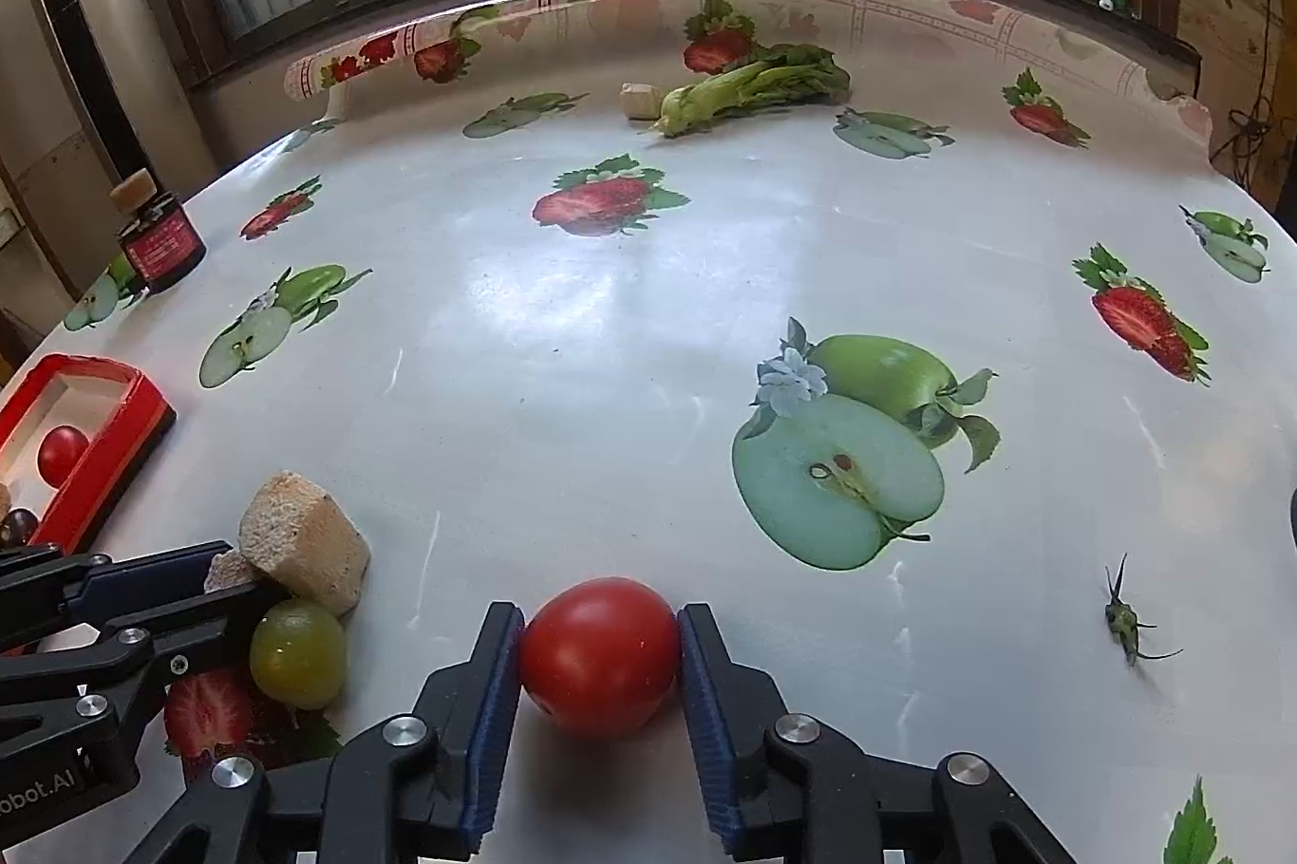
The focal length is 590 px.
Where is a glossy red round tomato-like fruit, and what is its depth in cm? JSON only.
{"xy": [598, 657], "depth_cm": 10.3}
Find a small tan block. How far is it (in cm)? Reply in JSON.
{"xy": [297, 537], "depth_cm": 13.0}
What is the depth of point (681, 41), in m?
0.380
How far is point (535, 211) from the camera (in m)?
0.263
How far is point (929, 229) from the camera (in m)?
0.212
